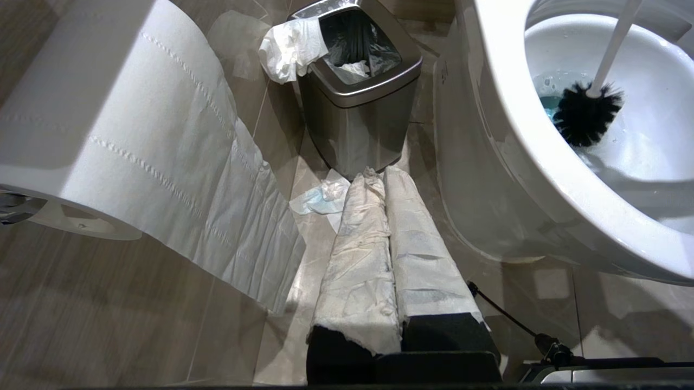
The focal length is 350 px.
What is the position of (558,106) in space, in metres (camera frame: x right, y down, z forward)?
(0.356, -0.158, 0.601)

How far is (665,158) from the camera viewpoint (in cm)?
48.7

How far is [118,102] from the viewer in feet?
0.47

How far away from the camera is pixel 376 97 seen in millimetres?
563

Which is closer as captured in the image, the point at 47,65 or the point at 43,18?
the point at 47,65

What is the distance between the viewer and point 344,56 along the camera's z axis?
72.3 centimetres

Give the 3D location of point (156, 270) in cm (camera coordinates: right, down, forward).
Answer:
(-17.9, 6.6, 33.1)

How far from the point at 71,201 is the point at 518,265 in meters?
0.76

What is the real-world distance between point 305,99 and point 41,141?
0.53 m

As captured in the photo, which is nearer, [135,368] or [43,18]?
[43,18]

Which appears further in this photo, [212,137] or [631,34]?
[631,34]

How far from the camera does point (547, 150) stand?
0.36 m

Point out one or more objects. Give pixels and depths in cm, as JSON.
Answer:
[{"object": "brush", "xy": [588, 110], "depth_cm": 53.2}, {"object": "paper roll", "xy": [109, 130], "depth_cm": 14.0}]

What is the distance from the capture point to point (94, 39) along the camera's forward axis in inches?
5.68

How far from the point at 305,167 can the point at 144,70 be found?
68.4cm

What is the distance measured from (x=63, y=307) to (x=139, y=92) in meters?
0.18

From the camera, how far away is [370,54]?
680 mm

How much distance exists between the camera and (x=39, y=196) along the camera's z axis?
0.423 ft
